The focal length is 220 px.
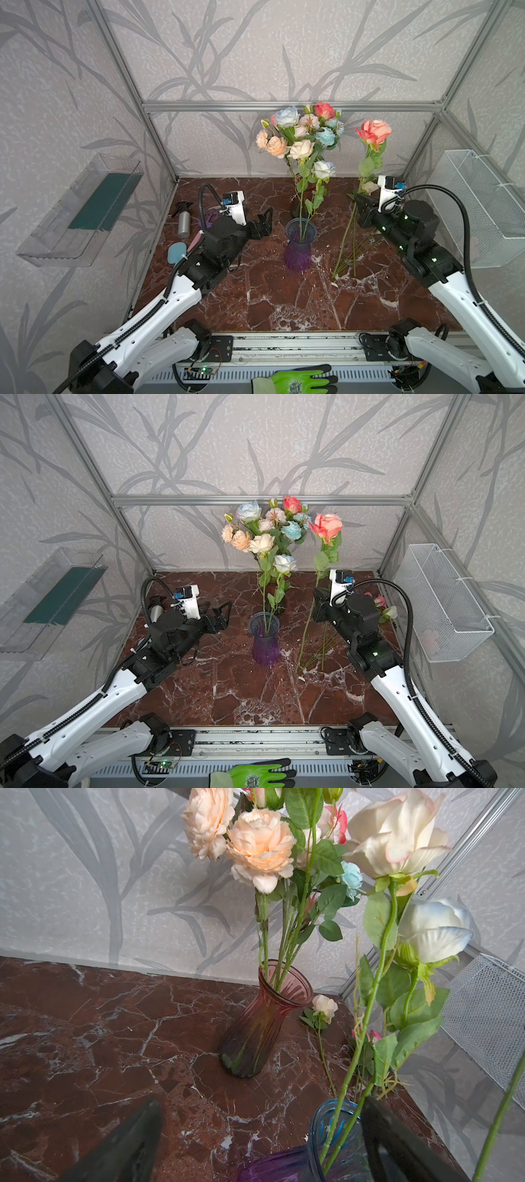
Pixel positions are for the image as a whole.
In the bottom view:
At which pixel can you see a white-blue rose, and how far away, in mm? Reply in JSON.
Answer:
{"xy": [434, 932], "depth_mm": 195}

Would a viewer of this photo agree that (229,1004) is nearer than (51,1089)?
No

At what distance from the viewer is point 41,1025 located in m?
0.356

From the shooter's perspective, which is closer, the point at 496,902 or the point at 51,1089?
the point at 51,1089

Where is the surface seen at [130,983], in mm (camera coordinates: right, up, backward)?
(-296, 2, -489)

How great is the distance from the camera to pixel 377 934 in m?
0.197

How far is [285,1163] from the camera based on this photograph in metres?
0.241

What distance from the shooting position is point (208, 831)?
220 millimetres

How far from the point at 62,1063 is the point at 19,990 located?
16.4cm

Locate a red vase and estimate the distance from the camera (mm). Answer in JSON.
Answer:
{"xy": [274, 1023], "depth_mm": 376}

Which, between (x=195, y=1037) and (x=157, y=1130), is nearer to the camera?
(x=157, y=1130)

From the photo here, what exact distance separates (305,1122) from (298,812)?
0.481m

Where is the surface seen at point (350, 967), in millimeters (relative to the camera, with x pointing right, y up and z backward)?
(346, 65, -873)

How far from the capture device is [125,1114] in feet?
1.061

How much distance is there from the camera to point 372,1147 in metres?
0.085

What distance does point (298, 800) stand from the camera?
245 mm

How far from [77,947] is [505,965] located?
0.986 meters

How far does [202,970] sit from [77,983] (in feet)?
0.920

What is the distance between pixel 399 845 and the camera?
164 mm
